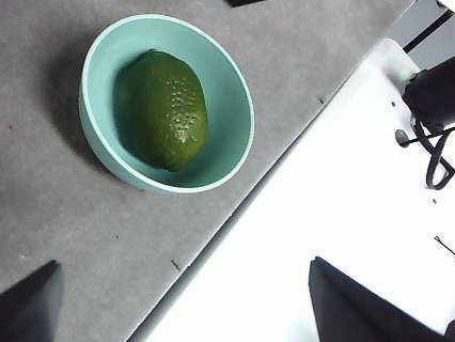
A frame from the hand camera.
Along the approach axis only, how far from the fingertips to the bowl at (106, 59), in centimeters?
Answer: About 21.6 centimeters.
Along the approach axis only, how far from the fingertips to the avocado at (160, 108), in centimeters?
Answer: About 18.7 centimeters.
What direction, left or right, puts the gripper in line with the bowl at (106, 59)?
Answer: Left.
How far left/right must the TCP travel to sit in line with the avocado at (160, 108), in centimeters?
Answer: Left 1.8 centimeters.
